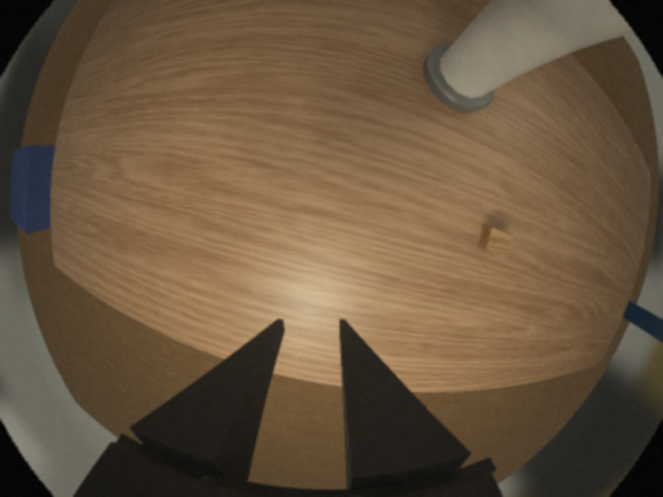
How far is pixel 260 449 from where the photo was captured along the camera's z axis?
1354mm

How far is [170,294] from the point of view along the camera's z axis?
25.9 centimetres

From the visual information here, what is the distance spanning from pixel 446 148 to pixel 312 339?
10.69 inches

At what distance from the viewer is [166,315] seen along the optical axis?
0.877 feet

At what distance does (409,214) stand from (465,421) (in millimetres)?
2010

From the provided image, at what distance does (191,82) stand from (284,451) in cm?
218.6

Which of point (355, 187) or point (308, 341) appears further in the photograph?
point (308, 341)

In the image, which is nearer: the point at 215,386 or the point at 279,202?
the point at 215,386

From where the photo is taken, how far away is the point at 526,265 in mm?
244

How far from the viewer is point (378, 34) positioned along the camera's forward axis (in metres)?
0.183

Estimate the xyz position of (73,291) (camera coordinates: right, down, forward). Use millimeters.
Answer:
(-2258, 379, 1075)

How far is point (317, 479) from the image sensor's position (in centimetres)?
149.7

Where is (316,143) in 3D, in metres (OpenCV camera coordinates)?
(-0.015, -0.107, 0.217)

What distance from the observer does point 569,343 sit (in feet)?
0.930

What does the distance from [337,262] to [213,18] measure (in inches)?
14.77

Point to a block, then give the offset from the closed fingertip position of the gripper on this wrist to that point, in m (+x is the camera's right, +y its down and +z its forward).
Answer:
(495,240), offset (0.197, -0.057, 0.078)

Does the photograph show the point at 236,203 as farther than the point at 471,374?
No

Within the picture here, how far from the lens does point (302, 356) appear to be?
0.901 ft
